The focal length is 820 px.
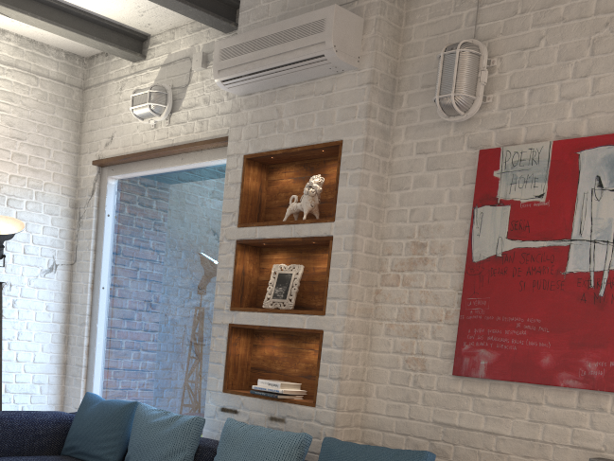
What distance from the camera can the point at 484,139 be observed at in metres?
3.76

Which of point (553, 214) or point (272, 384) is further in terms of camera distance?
point (272, 384)

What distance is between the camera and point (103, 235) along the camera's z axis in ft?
18.9

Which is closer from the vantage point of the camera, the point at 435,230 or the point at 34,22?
the point at 435,230

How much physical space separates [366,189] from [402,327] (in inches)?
25.6

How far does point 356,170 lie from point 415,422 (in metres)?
1.18

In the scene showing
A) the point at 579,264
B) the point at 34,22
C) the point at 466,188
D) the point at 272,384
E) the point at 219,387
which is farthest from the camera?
the point at 34,22

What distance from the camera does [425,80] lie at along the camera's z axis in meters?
4.03

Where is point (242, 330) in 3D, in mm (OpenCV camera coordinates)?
(-344, 529, 4476)

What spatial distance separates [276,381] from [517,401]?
131cm

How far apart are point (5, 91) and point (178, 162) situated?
4.40 ft

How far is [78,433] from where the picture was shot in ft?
14.7

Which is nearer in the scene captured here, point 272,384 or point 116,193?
point 272,384

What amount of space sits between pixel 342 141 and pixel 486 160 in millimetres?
710

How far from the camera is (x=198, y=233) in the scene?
16.9 ft

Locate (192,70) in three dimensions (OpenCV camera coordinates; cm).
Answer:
(-69, -93, 525)

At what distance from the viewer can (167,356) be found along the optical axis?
5.18m

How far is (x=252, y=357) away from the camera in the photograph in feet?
14.8

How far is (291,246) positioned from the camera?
174 inches

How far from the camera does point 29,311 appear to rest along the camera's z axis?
5665 mm

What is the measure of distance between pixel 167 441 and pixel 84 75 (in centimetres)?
310

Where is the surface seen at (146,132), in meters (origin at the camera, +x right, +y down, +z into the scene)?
(-1.03, -0.61, 5.51)

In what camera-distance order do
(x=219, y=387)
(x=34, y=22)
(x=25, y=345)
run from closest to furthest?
(x=219, y=387)
(x=34, y=22)
(x=25, y=345)
